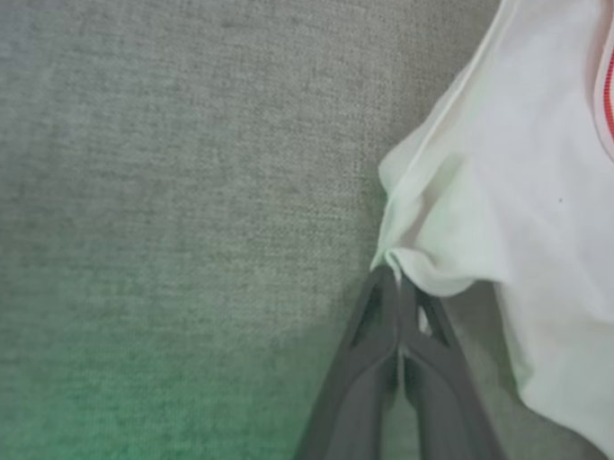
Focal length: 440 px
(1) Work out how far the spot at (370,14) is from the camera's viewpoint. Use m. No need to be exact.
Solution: around 0.12 metres
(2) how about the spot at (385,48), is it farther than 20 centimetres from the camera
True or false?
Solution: false
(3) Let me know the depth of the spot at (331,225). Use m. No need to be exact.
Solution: around 0.10 metres
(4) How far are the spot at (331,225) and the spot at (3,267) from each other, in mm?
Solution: around 60 millimetres
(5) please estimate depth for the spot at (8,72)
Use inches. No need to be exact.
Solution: around 4 inches
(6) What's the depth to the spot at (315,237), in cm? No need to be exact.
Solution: around 10 centimetres
